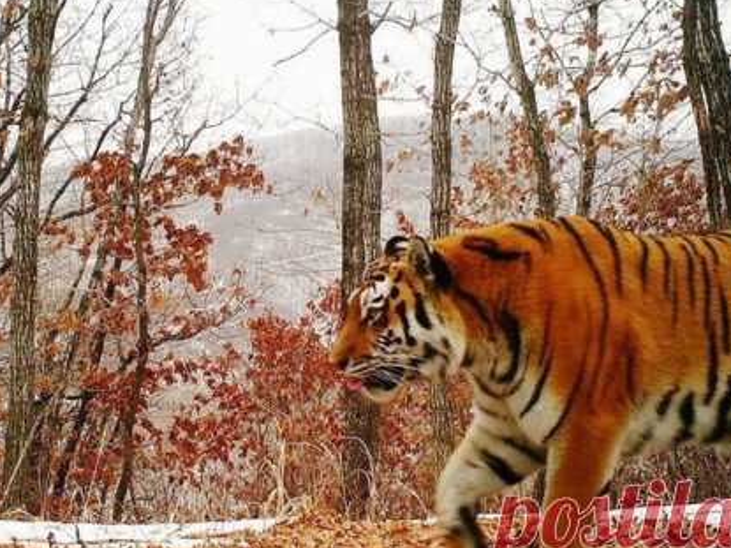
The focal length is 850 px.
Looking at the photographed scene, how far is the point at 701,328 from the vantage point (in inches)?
126

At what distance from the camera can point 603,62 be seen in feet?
31.7

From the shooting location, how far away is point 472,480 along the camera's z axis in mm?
3214

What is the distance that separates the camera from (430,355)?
320 cm

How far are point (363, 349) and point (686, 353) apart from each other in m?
1.15

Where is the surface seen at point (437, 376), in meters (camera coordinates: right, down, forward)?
(0.27, 0.39, 3.24)

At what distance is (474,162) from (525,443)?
1742 centimetres

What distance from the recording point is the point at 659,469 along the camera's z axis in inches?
452

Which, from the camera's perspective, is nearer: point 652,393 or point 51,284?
point 652,393

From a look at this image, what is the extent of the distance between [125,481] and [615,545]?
13192 mm

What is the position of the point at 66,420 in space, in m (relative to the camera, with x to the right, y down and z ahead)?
(-5.66, 2.77, 15.64)

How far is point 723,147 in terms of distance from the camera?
5883 millimetres

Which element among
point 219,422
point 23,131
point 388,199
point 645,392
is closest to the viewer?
point 645,392

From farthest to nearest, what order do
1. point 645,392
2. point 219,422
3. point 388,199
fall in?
point 219,422 > point 388,199 > point 645,392

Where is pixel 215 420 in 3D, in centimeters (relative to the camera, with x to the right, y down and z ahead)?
(-347, 338, 1939)

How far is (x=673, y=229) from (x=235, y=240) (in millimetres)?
14306

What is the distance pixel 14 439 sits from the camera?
881 cm

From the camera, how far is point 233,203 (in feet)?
94.6

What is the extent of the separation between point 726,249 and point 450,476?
143cm

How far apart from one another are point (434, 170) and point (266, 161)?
966 centimetres

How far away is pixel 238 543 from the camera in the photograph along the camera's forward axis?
4.11 metres

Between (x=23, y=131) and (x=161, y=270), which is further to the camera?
(x=161, y=270)
